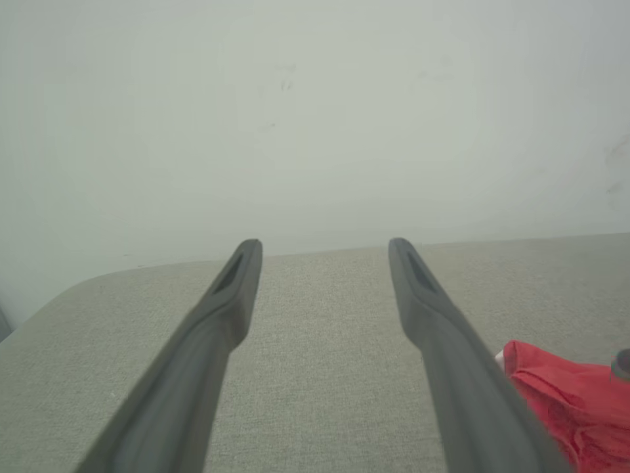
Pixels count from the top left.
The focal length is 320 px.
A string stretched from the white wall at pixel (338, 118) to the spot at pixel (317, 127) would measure 44 millimetres.
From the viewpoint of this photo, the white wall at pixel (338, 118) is 611 millimetres away.
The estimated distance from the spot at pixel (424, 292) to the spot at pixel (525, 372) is 222 millimetres.
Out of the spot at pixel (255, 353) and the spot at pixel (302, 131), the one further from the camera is the spot at pixel (302, 131).
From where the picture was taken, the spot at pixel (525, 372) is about 233 millimetres away.
